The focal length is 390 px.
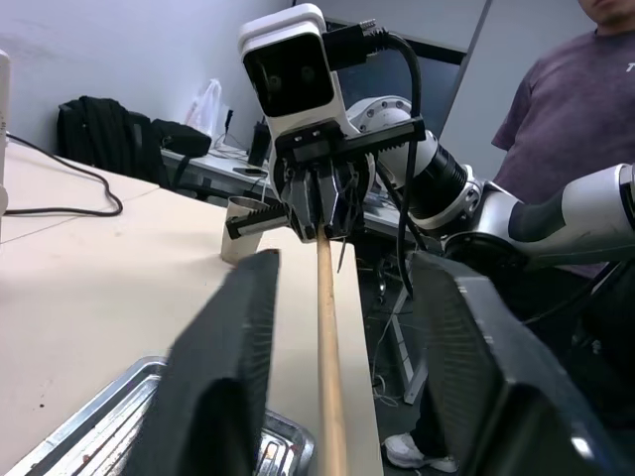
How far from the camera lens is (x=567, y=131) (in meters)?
0.917

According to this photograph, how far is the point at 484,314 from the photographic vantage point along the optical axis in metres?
0.070

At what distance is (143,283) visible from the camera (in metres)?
0.428

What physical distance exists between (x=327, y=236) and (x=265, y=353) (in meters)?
0.102

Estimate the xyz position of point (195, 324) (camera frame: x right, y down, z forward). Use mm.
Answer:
(-21, 16, 71)

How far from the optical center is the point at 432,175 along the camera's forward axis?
325 millimetres

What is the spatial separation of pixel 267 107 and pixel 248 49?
32 millimetres

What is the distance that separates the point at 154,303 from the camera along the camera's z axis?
15.56 inches

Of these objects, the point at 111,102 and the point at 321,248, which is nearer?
the point at 321,248

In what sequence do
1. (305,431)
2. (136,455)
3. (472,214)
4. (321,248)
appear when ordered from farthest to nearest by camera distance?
(472,214) → (305,431) → (321,248) → (136,455)

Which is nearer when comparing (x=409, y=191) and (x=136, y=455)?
(x=136, y=455)

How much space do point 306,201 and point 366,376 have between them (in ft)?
0.819

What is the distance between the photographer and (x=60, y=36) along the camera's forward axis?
93.6 centimetres

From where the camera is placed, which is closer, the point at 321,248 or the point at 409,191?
the point at 321,248

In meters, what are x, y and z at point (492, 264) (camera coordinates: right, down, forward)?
(0.162, 0.023, 0.349)

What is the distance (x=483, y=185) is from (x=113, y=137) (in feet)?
3.755

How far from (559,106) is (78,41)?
1214 mm

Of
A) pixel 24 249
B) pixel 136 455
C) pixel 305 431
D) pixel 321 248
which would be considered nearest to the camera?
pixel 136 455

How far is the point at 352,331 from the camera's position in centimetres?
46.4

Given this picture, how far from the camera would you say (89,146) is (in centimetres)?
109.4

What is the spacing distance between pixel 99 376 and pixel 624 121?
110.1cm

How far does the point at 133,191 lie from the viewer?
2.392 ft

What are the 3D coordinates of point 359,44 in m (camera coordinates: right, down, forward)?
(0.024, -0.100, 0.199)
